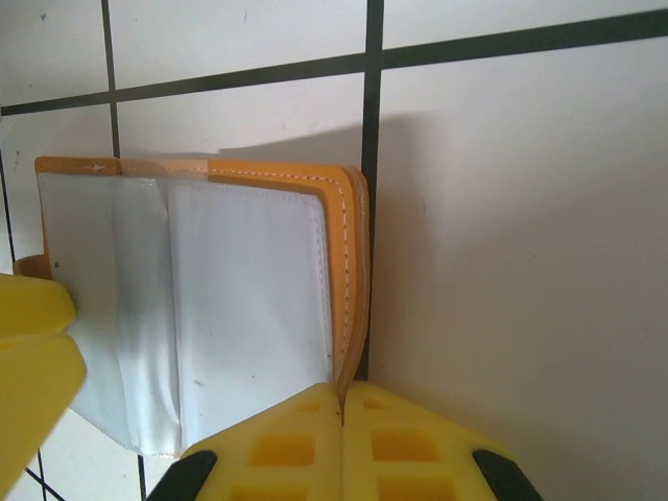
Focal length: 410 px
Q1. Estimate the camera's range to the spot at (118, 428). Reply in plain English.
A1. Approximately 5.7in.

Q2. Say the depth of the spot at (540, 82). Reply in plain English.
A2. The spot at (540, 82) sits about 2.8in away.

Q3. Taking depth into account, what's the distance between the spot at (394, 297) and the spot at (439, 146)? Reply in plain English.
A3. Roughly 1.3in in a straight line.

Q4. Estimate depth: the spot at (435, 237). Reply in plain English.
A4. I'd estimate 3.4in.

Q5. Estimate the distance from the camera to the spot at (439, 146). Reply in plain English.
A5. 3.2in or so.

